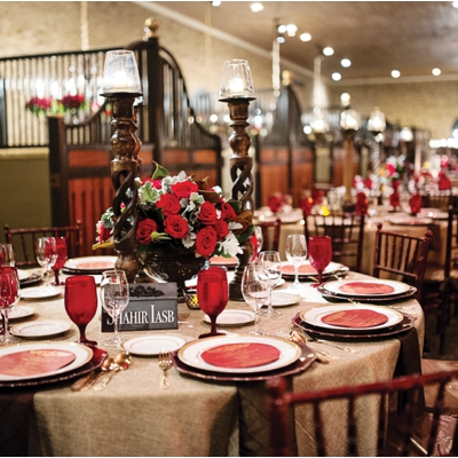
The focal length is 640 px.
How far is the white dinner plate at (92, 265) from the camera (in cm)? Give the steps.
Endpoints: (63, 265), (115, 264)
Physical size ≈ 22.6 cm
Size in pixels = √((115 − 63)² + (265 − 264)²) = 52 px
Distance = focal length × physical size / size in pixels = 640 × 22.6 / 52 = 278.2 cm
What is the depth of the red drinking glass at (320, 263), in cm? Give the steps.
Endpoints: (319, 235), (319, 286)
Physical size ≈ 18.6 cm
Size in pixels = 286 − 235 = 51 px
Distance = focal length × physical size / size in pixels = 640 × 18.6 / 51 = 233.4 cm
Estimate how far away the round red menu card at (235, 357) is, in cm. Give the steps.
Endpoints: (200, 355), (280, 355)
Physical size ≈ 19.9 cm
Size in pixels = 280 − 200 = 80 px
Distance = focal length × physical size / size in pixels = 640 × 19.9 / 80 = 159.2 cm
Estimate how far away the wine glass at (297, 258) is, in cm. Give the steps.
Endpoints: (296, 234), (296, 289)
Physical size ≈ 20.8 cm
Size in pixels = 289 − 234 = 55 px
Distance = focal length × physical size / size in pixels = 640 × 20.8 / 55 = 242.0 cm
